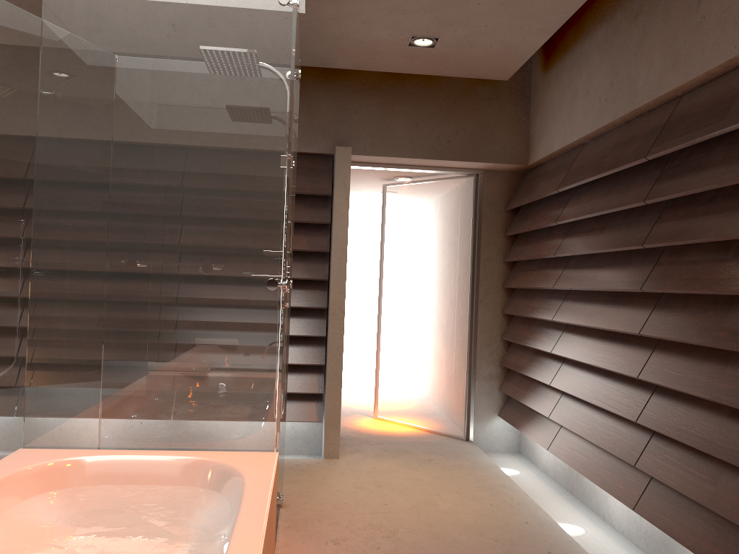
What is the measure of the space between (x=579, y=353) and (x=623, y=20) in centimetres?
170

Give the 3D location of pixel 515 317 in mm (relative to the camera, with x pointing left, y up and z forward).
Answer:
(-1063, -291, 4656)

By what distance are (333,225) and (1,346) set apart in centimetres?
205

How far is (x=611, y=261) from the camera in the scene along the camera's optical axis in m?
3.19

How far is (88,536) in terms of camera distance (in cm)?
172

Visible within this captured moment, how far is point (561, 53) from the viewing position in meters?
3.96

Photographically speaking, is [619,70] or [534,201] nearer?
[619,70]

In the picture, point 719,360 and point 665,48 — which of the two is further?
point 665,48

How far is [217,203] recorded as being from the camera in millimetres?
2332

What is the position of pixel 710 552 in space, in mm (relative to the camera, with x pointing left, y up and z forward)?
(-1196, -966, 2245)

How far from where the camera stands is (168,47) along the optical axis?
232 centimetres

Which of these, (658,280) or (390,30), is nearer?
(658,280)

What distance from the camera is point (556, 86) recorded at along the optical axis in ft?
13.2

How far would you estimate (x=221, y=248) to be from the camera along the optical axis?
7.65ft

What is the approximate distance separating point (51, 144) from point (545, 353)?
119 inches

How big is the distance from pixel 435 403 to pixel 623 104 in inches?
104

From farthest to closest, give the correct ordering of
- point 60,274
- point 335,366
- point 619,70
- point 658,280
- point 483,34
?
1. point 335,366
2. point 483,34
3. point 619,70
4. point 658,280
5. point 60,274

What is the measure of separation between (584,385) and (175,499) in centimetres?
218

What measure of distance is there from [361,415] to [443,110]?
263cm

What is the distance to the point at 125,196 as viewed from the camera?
2.30 metres

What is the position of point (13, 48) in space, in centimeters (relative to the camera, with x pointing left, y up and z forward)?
(145, 93, 260)

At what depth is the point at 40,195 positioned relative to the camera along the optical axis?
7.45ft

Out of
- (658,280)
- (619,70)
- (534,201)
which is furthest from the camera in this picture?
(534,201)
